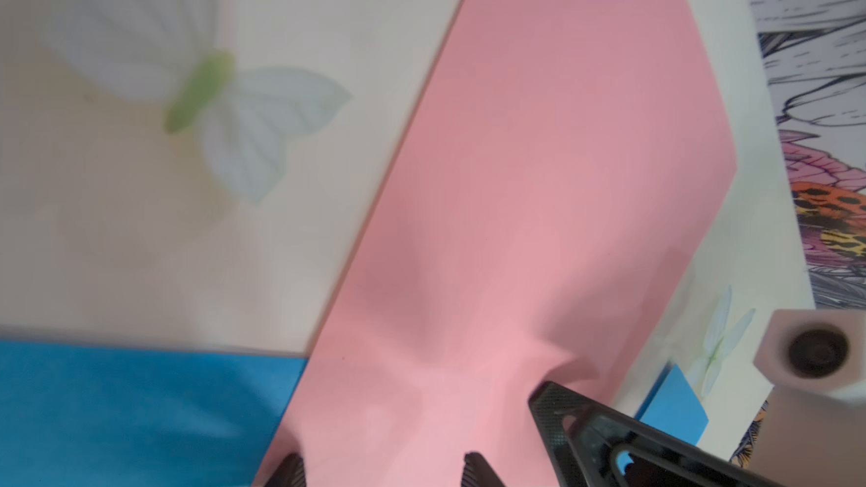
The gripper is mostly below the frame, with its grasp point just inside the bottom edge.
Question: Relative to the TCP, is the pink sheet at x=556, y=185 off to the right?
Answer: yes

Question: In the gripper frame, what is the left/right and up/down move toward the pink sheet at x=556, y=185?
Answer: right by 56 mm; up by 66 mm

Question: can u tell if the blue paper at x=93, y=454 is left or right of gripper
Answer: left

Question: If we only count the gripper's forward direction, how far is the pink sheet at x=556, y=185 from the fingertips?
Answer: about 50 mm

